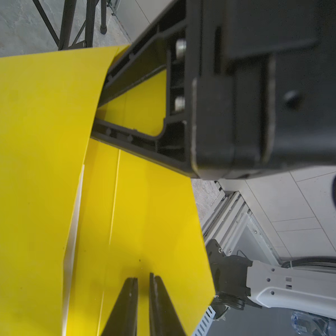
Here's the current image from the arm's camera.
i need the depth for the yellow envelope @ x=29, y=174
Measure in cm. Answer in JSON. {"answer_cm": 11.1}
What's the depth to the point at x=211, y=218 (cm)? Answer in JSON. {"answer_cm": 56.8}
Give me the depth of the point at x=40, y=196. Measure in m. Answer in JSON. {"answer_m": 0.107}
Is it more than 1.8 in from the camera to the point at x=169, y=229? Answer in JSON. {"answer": true}
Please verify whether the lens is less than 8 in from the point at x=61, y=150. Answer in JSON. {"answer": true}
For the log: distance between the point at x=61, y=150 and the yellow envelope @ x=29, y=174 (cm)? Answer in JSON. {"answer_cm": 2.9}
